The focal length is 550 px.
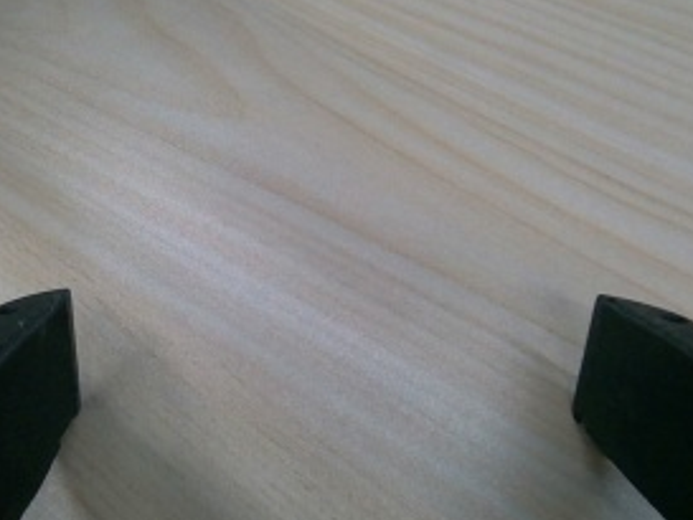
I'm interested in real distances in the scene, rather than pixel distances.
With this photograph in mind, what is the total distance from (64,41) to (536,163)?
12.1cm

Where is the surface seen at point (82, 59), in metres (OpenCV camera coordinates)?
(-0.067, -0.051, 0.133)

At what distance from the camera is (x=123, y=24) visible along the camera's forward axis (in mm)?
141

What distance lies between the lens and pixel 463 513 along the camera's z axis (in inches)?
3.69

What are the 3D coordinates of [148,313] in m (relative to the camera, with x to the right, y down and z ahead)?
(-0.039, 0.010, 0.103)

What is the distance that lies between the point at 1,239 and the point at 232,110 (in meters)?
0.060

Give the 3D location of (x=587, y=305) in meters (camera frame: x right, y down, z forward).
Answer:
(0.047, 0.009, 0.116)

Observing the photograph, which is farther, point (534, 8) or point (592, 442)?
point (534, 8)

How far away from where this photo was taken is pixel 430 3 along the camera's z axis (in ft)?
0.516

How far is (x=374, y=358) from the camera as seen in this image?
0.105m

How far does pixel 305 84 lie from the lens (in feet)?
0.450

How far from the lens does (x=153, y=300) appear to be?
0.105 m

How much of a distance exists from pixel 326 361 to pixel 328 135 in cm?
5.5

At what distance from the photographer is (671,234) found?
0.127 meters

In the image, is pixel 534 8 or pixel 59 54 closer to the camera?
pixel 59 54

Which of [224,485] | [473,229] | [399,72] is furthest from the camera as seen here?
[399,72]

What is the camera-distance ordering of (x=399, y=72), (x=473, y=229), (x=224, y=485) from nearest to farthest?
1. (x=224, y=485)
2. (x=473, y=229)
3. (x=399, y=72)

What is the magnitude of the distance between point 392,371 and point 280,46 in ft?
0.292

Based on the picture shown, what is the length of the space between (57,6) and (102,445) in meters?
0.120

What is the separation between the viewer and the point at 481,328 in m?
0.111

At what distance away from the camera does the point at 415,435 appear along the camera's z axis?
99 millimetres

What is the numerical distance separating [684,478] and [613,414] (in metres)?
0.012

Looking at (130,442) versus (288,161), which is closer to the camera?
(130,442)
